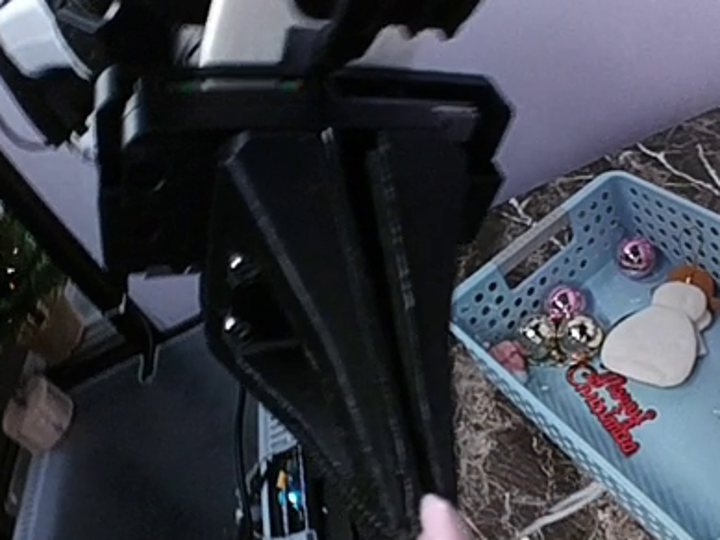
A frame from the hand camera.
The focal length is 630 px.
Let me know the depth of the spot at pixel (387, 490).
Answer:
Approximately 10.2 centimeters.
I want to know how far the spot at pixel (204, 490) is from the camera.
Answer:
It's roughly 57.5 centimeters from the lens.
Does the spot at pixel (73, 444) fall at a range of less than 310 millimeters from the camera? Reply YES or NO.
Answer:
NO
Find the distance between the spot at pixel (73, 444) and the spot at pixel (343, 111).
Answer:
74.1 centimeters
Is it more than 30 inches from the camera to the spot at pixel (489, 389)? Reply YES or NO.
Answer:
NO
